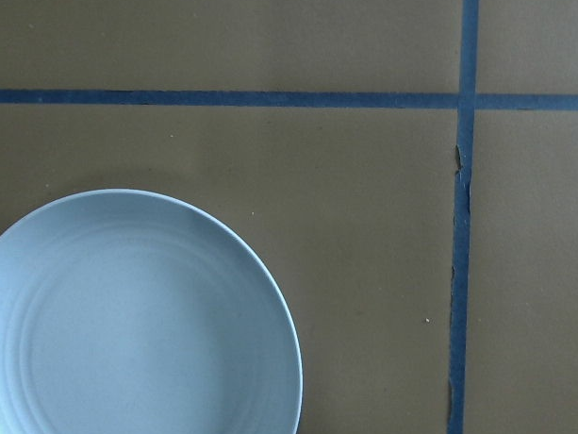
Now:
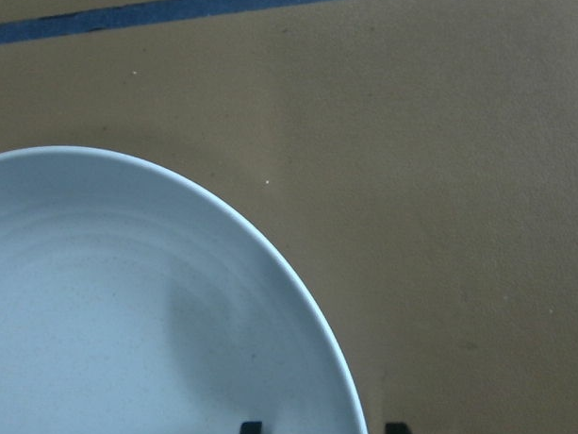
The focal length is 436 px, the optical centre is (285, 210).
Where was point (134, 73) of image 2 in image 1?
[171, 136]
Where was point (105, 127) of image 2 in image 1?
[150, 169]
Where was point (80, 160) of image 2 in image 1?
[144, 197]
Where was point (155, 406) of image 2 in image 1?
[177, 341]
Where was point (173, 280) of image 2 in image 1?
[193, 268]
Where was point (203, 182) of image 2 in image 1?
[212, 209]
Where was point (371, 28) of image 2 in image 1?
[320, 127]
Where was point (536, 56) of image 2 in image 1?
[408, 155]
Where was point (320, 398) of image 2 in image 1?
[276, 337]
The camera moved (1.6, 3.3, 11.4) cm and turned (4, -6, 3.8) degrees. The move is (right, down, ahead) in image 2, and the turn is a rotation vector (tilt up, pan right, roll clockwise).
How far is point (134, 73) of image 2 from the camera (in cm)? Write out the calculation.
In image 1: (171, 136)
Lens distortion: small
Without the rotation = (171, 136) rotated by (-4, 6, -3.8) degrees = (216, 174)
Parallax in y = 174 - 73 = 101 px
Pixels from centre = 174 - 210 = -36 px
Depth = (focal length * move down - pixels from centre * move ahead) / parallax = (436 * 3.3 - (-36) * 11.4) / 101 = (1438.8 - (-410.4)) / 101 = 1849.2 / 101 = 18.3 cm
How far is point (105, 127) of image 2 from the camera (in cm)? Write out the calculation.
In image 1: (150, 169)
Lens distortion: small
Without the rotation = (150, 169) rotated by (-4, 6, -3.8) degrees = (198, 208)
Parallax in x = 198 - 105 = 93 px
Pixels from centre = 198 - 285 = -87 px
Depth = (focal length * move right - pixels from centre * move ahead) / parallax = (436 * 1.6 - (-87) * 11.4) / 93 = (697.6 - (-991.8)) / 93 = 1689.4 / 93 = 18.2 cm
